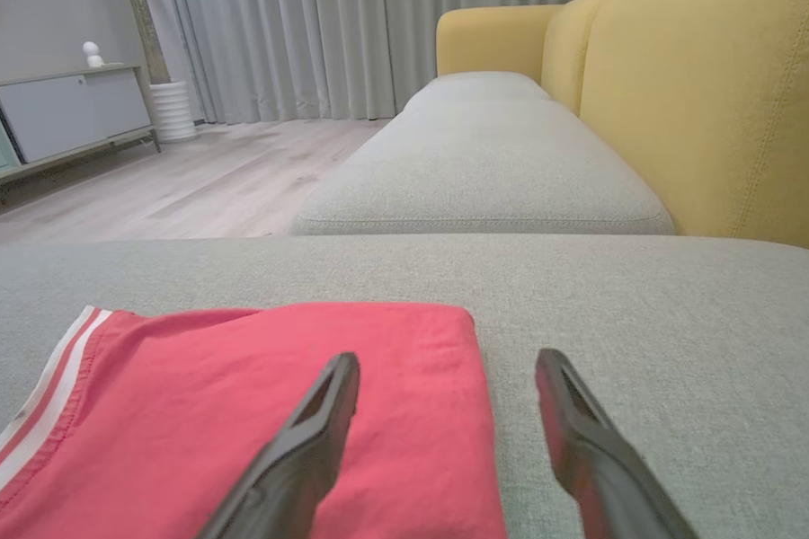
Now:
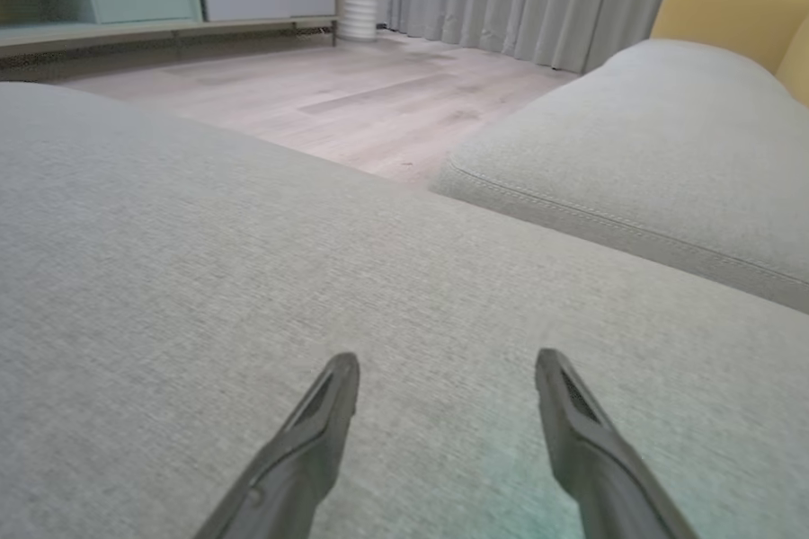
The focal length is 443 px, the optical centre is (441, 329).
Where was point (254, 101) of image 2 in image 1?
[101, 223]
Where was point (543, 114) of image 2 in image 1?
[355, 166]
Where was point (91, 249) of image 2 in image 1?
[111, 308]
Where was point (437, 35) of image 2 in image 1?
[256, 117]
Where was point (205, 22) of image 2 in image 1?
[23, 165]
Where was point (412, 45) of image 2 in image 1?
[235, 132]
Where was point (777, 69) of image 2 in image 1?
[540, 78]
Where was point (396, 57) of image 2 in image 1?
[224, 146]
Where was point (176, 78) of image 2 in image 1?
[11, 224]
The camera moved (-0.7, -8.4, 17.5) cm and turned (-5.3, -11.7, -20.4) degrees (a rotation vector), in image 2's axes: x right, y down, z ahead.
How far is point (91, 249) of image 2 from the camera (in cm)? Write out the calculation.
In image 1: (111, 308)
Lens distortion: small
Corrected for the turn = (111, 308) rotated by (5.3, 11.7, 20.4) degrees = (259, 184)
Disparity in x = 259 - 91 = 168 px
Pixels from centre = 259 - 441 = -182 px
Depth = (focal length × move right - pixels from centre × move ahead) / disparity = (443 × (-0.7) - (-182) × 17.5) / 168 = (-310.1 - (-3185)) / 168 = 2874.9 / 168 = 17.1 cm
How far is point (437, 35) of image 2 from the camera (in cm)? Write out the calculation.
In image 1: (256, 117)
Lens distortion: small
Corrected for the turn = (256, 117) rotated by (5.3, 11.7, 20.4) degrees = (438, 39)
Disparity in y = 39 - 35 = 4 px, too small to triangulate
Estimated depth ≈ 336.9 cm
